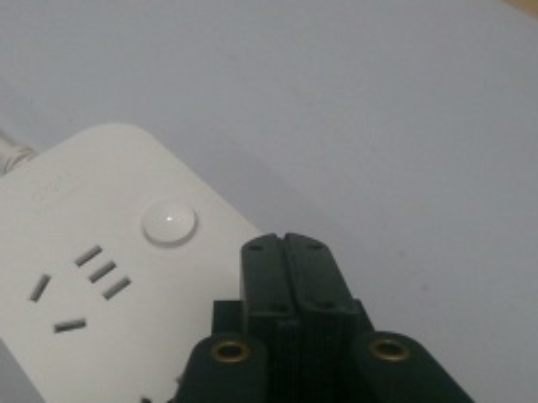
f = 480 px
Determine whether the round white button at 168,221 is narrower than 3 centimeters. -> yes
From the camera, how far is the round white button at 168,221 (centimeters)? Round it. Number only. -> 13
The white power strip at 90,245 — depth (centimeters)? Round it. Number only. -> 13
